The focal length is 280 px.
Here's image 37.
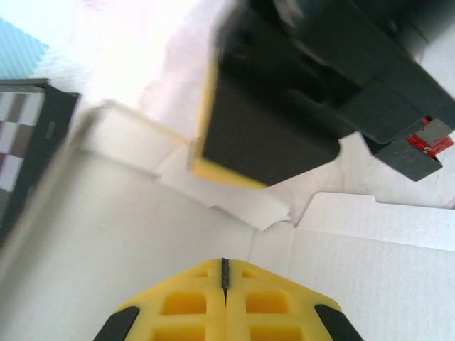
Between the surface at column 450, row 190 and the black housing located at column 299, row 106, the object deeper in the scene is the surface at column 450, row 190.
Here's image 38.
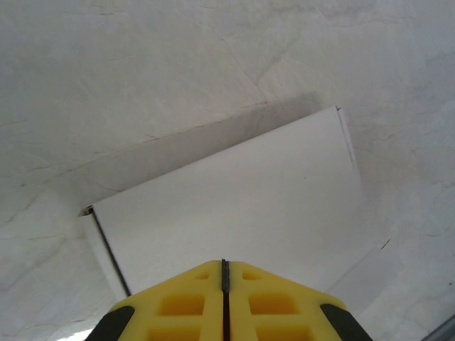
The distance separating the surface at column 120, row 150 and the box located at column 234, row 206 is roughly 88 mm.
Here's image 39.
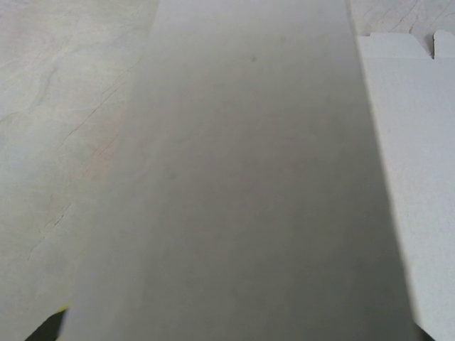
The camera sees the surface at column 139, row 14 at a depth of 257 mm.
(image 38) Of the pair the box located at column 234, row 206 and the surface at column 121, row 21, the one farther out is the box located at column 234, row 206.
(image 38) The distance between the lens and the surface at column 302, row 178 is 231 mm.
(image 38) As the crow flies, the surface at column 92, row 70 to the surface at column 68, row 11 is 34 mm.
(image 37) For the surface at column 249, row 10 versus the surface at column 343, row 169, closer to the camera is the surface at column 249, row 10.
